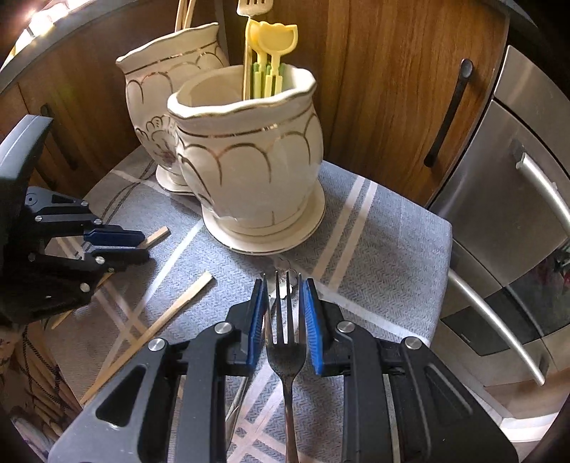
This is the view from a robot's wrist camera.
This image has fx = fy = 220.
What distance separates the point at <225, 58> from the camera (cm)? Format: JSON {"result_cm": 12.3}
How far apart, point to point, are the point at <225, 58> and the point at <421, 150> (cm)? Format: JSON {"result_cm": 25.0}
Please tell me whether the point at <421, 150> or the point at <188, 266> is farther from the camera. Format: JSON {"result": "point at <421, 150>"}
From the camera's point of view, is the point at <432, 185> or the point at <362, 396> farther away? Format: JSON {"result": "point at <432, 185>"}
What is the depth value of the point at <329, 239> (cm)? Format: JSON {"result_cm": 17.8}
